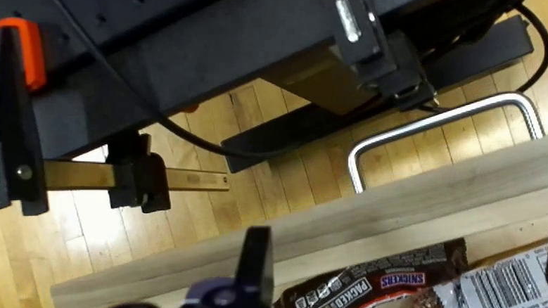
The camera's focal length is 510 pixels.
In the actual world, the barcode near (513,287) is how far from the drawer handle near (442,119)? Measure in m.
Measured point to point, the barcode near (513,287) and the drawer handle near (442,119) are 0.103 m apart.
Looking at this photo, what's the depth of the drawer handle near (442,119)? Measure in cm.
The z-distance from the camera to the drawer handle near (442,119) is 28.6 cm.
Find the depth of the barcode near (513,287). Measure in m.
From the viewpoint of this photo, the barcode near (513,287) is 0.277 m away.
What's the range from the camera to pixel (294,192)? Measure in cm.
From the viewpoint of this photo, pixel (294,192) is 108.7 cm away.
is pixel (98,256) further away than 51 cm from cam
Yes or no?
yes
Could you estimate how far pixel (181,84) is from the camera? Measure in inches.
Looking through the camera, pixel (181,84) is about 11.4 in away.
